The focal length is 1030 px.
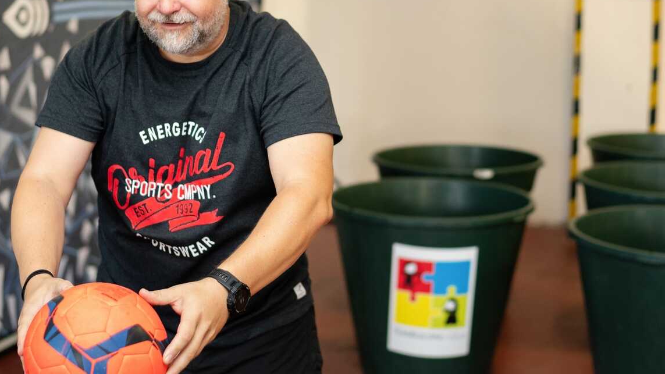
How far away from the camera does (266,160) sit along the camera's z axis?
2.09m

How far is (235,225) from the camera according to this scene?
6.89 feet

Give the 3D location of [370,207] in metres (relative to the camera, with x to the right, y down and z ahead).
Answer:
(0.16, 0.09, 4.46)

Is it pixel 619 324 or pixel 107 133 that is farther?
pixel 619 324

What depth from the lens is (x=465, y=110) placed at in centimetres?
670

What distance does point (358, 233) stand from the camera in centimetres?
398

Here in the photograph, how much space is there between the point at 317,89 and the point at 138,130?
0.37 meters

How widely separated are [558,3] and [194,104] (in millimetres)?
4818

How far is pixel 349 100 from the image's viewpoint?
6.83 m

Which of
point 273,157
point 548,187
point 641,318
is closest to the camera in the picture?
point 273,157

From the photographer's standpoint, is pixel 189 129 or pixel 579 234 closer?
pixel 189 129

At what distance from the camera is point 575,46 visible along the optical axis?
21.0ft

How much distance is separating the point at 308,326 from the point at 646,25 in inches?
182

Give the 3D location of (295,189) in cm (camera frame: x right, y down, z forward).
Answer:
(-7, 0, 197)

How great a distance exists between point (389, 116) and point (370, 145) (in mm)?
227

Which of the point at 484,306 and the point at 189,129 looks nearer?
the point at 189,129

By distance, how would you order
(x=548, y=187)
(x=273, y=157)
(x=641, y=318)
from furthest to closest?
(x=548, y=187) > (x=641, y=318) > (x=273, y=157)

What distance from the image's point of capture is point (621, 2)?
249 inches

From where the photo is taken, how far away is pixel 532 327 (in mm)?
4872

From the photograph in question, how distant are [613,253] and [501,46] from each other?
130 inches

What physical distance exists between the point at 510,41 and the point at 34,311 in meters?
5.14

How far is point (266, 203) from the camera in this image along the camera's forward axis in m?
2.16

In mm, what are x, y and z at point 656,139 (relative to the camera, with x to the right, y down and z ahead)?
(1824, -269, 5898)
